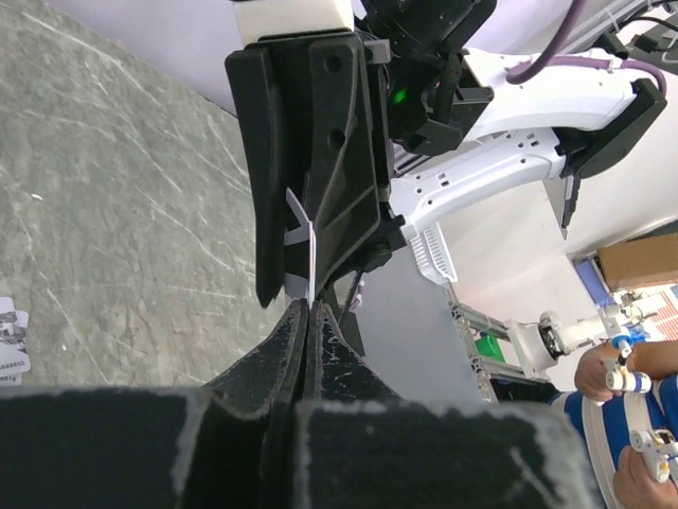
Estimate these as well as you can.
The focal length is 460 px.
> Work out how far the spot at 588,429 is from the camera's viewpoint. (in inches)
~46.6 inches.
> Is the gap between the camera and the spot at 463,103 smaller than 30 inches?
Yes.
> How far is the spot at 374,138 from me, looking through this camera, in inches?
~9.9 inches.
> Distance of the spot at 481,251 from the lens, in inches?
~82.0 inches.
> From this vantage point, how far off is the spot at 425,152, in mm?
~352 millimetres.
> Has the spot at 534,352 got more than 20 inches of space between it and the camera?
Yes.
